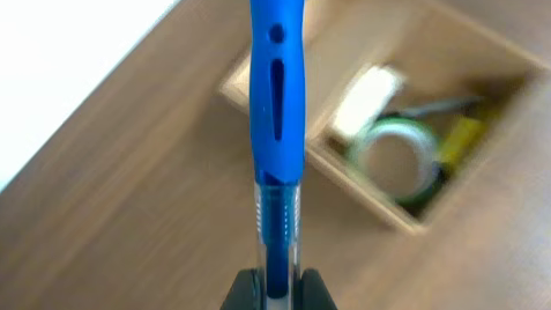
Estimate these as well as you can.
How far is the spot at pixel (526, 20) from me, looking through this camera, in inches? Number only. 17.1
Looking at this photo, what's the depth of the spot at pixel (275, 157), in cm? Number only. 7.3
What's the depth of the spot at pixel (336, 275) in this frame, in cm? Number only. 42.4
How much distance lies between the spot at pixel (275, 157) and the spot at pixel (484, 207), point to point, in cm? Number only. 41.1
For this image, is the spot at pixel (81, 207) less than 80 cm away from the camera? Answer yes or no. Yes
